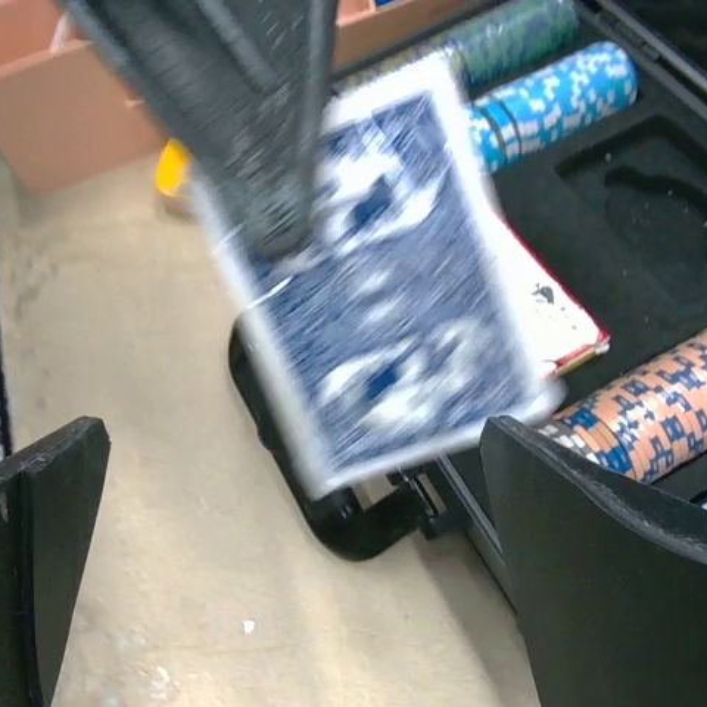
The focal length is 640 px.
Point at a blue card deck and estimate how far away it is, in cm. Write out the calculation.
Pixel: (382, 327)
Opposite edges: (322, 142), (446, 452)
Size in pixels = √((446 − 322)² + (452 − 142)²) = 334 px
Real size ≈ 8.1 cm
Distance from the camera = focal length × real size / size in pixels = 640 × 8.1 / 334 = 15.5 cm
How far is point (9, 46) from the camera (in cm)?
37.8
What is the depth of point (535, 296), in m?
0.27
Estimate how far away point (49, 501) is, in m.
0.12
